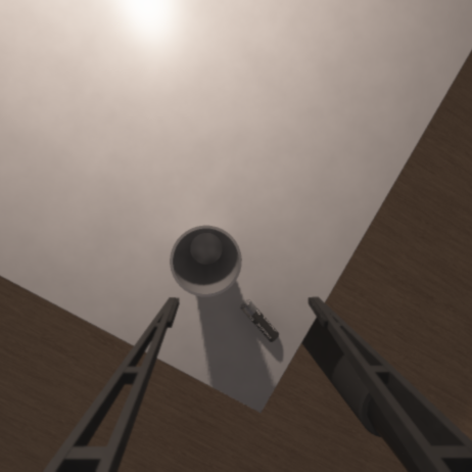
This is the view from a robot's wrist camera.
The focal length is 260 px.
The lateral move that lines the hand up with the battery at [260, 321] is 4 centimetres to the right.
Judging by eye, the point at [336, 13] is 37 centimetres from the camera.
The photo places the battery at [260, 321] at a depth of 36 centimetres.
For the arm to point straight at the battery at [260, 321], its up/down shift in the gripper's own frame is 13 centimetres down.
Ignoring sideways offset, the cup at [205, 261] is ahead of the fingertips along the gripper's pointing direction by 21 centimetres.
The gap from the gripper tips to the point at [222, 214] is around 23 centimetres.
